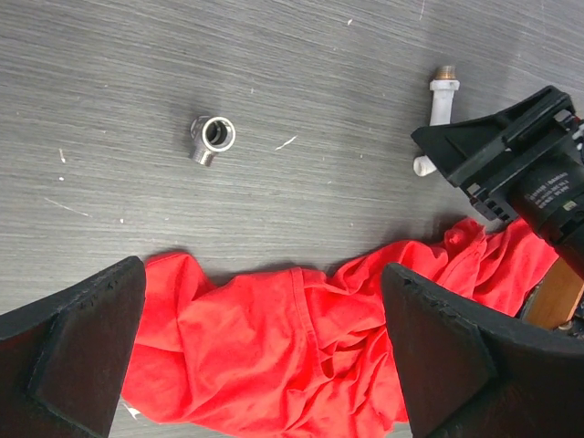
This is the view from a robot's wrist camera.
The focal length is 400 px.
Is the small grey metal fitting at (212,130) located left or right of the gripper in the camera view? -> left
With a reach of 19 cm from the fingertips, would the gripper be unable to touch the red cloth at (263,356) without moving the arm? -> yes
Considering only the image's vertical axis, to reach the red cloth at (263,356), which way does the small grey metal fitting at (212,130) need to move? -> down
